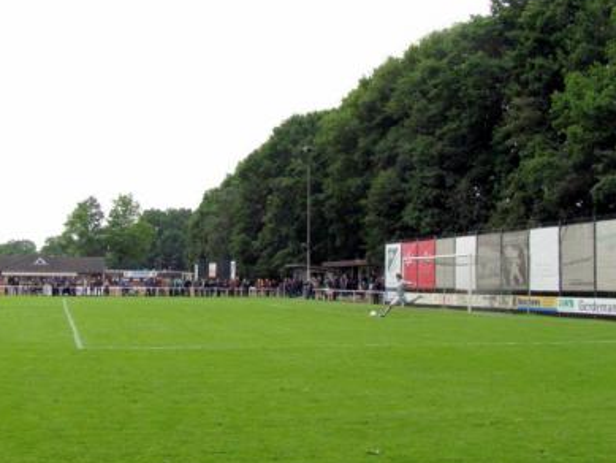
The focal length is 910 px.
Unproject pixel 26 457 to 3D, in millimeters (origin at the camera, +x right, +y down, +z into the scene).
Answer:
(-2418, 1936, 7726)

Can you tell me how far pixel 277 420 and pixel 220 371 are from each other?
190 inches

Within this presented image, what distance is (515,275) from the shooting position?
135ft

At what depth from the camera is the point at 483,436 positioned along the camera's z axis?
9.11 metres

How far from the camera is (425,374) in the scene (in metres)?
14.7

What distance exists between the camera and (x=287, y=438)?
883cm

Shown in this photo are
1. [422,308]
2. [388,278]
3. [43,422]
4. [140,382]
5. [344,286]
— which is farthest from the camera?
[344,286]

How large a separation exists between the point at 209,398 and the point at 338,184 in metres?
62.4

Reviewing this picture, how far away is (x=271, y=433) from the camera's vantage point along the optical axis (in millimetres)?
9067

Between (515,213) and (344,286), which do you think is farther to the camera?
(344,286)

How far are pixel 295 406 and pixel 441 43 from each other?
54347 mm

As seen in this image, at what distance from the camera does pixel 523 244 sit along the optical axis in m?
40.5

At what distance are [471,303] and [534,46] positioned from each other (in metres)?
17.0

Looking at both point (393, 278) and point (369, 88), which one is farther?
point (369, 88)

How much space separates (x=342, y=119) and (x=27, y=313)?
142 ft

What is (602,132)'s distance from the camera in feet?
138

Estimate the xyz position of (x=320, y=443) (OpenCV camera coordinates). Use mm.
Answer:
(120, 2010, 8635)

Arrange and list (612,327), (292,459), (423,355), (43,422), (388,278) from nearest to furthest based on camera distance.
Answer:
1. (292,459)
2. (43,422)
3. (423,355)
4. (612,327)
5. (388,278)

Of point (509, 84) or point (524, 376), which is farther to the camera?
point (509, 84)

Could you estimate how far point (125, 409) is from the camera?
10.4 meters

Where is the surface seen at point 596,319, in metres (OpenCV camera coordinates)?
(10.88, 3.32, 34.59)

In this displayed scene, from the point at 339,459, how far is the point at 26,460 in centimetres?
268

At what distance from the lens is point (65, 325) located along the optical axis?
26167 millimetres
